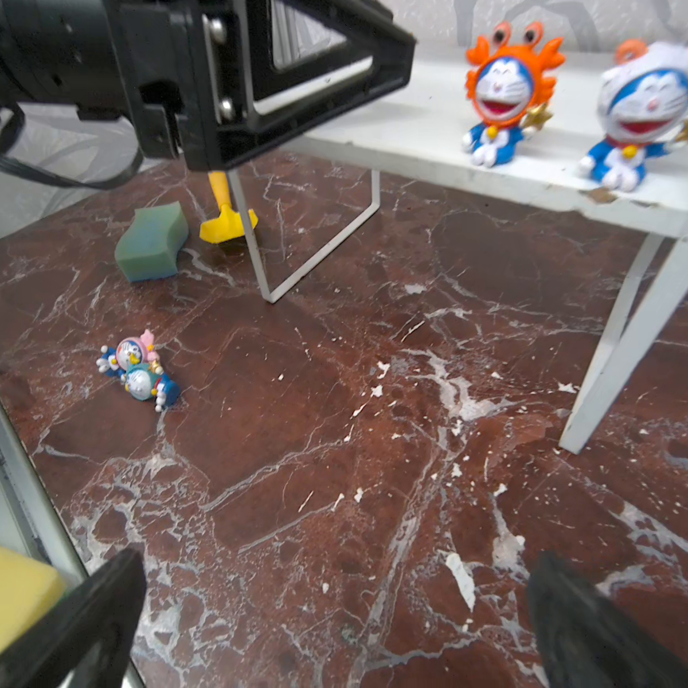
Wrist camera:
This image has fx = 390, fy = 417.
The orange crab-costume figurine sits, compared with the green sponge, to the right in the photo.
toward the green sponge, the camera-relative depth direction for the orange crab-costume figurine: farther
